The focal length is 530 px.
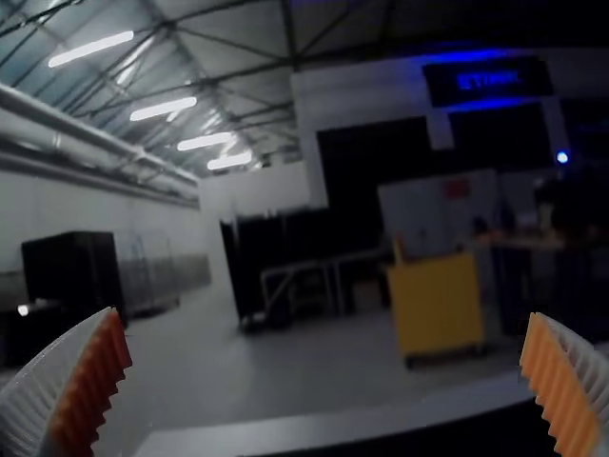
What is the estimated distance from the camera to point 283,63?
680.0 centimetres

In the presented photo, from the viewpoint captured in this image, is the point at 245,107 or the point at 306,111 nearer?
the point at 306,111

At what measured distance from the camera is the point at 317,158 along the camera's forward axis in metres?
6.663

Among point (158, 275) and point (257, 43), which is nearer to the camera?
point (257, 43)

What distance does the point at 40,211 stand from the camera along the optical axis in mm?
6172

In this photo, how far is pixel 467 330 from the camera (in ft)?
13.359

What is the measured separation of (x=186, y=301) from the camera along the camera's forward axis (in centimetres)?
854.4

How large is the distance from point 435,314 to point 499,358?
2.131 ft

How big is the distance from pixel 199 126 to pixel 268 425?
785.0cm

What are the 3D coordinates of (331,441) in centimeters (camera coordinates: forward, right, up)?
(96.0, 0.6, -39.6)

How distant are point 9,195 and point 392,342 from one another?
5102mm

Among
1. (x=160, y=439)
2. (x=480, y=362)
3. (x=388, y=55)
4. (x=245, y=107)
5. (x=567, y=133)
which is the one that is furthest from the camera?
(x=245, y=107)

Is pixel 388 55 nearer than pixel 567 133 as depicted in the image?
No

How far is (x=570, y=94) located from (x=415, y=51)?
2.153 meters

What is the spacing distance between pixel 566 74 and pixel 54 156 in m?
7.017

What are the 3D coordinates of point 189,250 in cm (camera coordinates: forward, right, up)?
(885.0, -239.6, -22.1)

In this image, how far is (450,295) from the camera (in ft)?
13.295

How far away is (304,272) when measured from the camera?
7.002 metres

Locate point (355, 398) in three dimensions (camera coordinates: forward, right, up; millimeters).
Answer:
(3509, 188, -1113)

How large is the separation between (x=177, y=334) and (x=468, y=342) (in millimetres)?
4107

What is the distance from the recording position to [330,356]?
16.001 feet

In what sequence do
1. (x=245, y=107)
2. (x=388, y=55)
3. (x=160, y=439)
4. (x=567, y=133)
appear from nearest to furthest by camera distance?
(x=160, y=439), (x=567, y=133), (x=388, y=55), (x=245, y=107)

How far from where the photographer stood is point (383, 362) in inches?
171.41
